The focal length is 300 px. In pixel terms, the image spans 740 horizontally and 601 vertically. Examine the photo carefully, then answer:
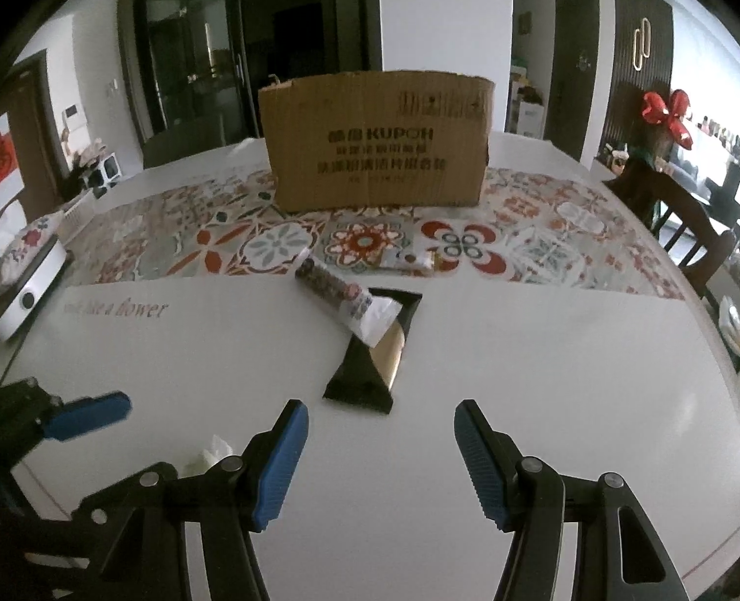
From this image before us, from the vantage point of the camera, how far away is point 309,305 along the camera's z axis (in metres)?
0.23

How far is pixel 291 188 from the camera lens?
309 millimetres

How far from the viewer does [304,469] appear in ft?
0.46

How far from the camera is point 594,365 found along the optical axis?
0.557ft

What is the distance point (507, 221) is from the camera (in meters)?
0.30

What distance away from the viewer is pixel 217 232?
13.00 inches

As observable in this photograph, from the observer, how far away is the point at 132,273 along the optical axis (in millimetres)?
297

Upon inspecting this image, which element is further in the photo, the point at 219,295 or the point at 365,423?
the point at 219,295

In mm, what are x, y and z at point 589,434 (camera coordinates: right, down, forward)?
(136, 80, 136)

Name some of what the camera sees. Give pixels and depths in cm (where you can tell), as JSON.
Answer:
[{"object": "white appliance", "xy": [27, 285]}, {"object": "small wrapped bar", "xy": [411, 262], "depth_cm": 24.4}, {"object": "floral runner", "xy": [260, 236], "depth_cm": 30.9}, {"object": "white round table", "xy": [548, 358], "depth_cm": 17.8}, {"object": "open cardboard box", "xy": [377, 143], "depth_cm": 27.4}, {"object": "patterned snack tube", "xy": [338, 292], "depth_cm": 20.5}]

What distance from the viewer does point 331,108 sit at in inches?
9.67

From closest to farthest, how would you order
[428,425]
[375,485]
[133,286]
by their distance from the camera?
[375,485], [428,425], [133,286]

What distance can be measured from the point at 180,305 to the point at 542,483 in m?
0.29

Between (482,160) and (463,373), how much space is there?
0.23 metres

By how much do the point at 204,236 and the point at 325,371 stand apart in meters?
0.26

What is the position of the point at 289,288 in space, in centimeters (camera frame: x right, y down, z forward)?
(-6.7, -1.0, 24.5)

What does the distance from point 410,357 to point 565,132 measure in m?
3.32

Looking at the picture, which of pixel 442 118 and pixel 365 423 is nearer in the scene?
pixel 365 423
